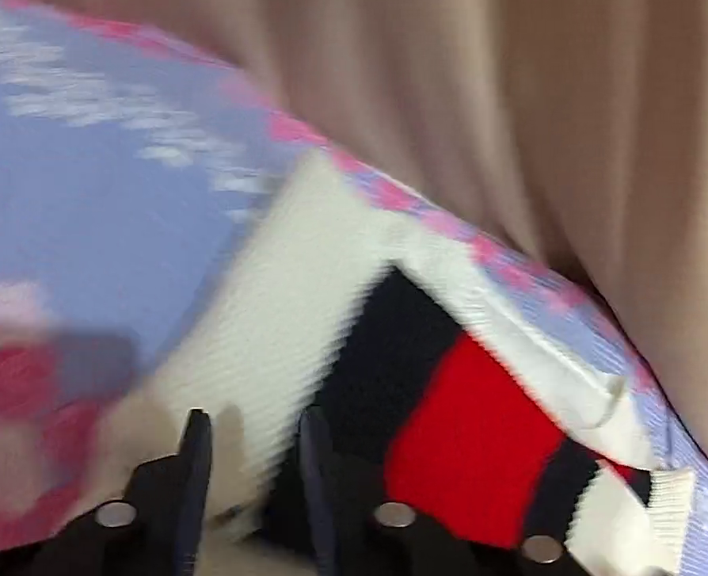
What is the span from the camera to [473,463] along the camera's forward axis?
0.23m

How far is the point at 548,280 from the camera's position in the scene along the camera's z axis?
17.14 inches

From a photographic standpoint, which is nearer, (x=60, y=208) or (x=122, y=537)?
(x=122, y=537)

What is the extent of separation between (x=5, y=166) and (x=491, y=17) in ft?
1.04

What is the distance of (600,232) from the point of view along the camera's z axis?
1.219ft

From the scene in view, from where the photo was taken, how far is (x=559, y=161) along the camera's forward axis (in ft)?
1.15

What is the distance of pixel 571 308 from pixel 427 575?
1.356ft

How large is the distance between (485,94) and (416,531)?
13.32 inches

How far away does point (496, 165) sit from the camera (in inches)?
15.58

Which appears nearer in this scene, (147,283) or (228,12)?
(147,283)

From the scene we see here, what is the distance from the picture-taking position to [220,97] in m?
0.33

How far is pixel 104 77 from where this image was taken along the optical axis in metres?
0.27

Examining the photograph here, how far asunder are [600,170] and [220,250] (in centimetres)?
27.9

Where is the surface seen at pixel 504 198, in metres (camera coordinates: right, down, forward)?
(0.137, -0.079, 0.421)

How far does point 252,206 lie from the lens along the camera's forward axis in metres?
0.28

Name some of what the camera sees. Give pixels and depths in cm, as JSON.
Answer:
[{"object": "small knitted sweater", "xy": [281, 288], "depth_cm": 20.9}]

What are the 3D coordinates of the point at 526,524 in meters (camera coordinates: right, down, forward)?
(0.100, 0.125, 0.234)

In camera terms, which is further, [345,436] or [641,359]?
[641,359]
